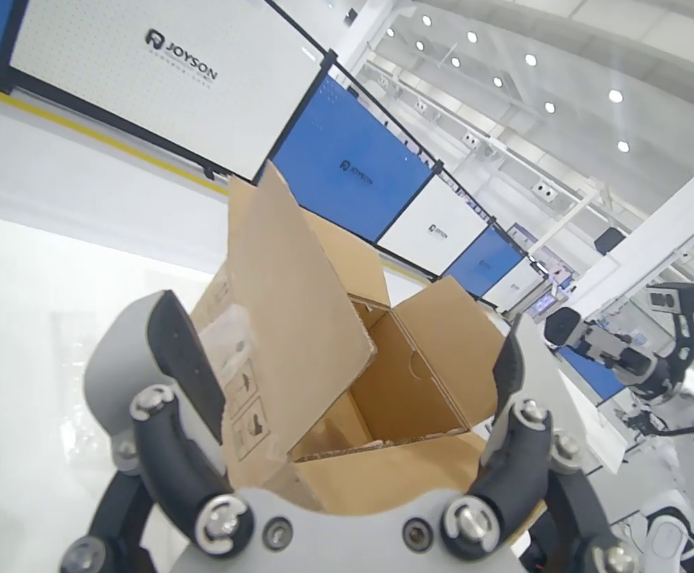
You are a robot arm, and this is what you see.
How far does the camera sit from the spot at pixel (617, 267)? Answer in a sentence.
By my estimate, the spot at pixel (617, 267) is 5.73 m from the camera.
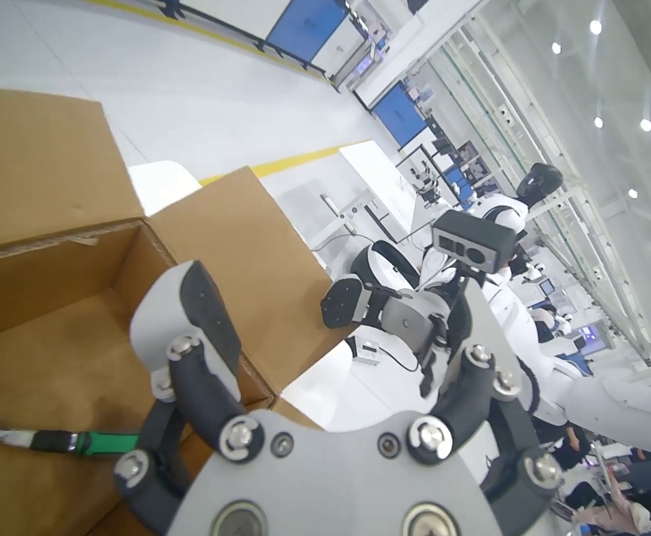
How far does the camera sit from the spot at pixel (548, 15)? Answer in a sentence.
By my estimate, the spot at pixel (548, 15) is 4.59 m from the camera.
